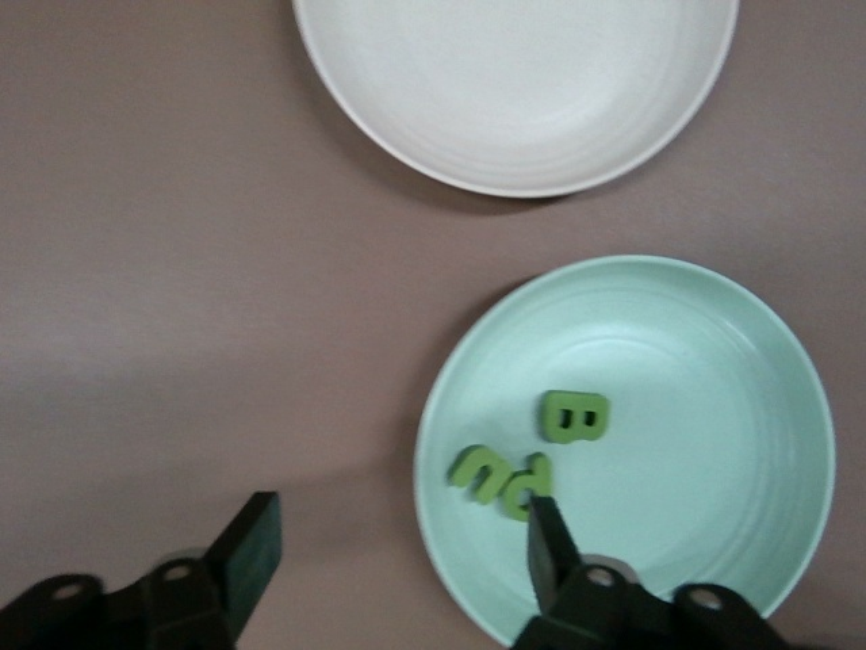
- I need to know which of the green letter and the mint plate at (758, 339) is closer to the gripper fingertips.
A) the green letter
B) the mint plate
- A
